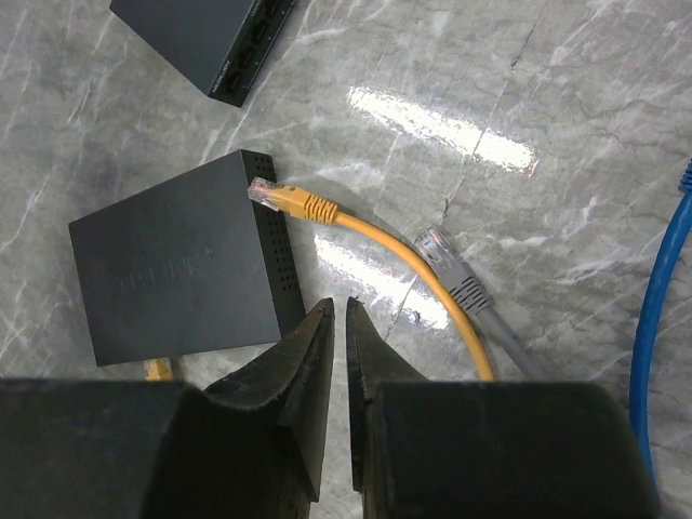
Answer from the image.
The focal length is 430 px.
The black switch box at (186, 269) would fall on which page of a book spread, left or right, if the image is printed as-is?
a) right b) left
Answer: b
If the black switch box at (186, 269) were pushed to the left in the image, would it end up nearer the photo's centre?
a) yes b) no
Answer: b
